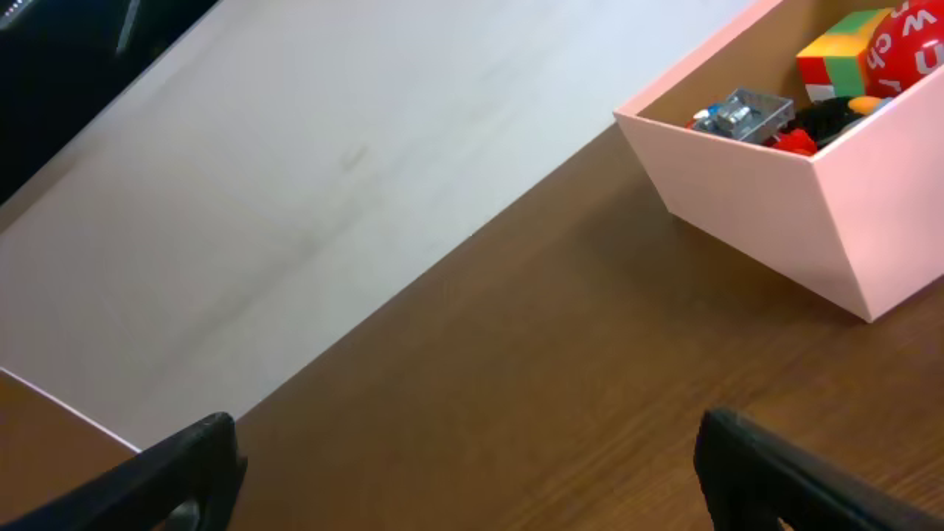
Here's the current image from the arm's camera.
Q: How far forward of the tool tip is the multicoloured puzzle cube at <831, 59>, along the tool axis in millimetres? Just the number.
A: 288
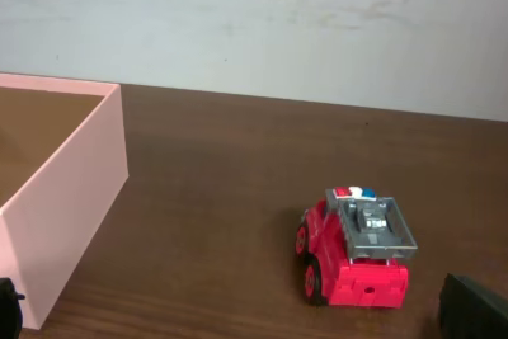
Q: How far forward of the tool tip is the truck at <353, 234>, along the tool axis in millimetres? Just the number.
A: 145
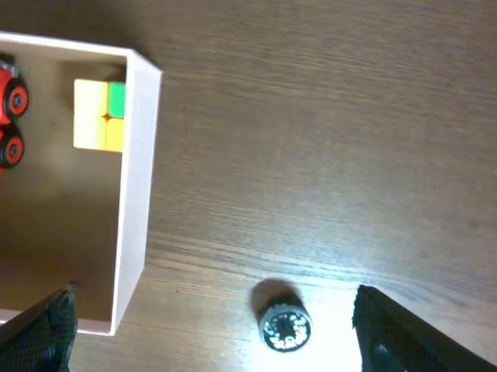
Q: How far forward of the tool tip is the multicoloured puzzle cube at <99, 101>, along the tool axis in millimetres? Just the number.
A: 177
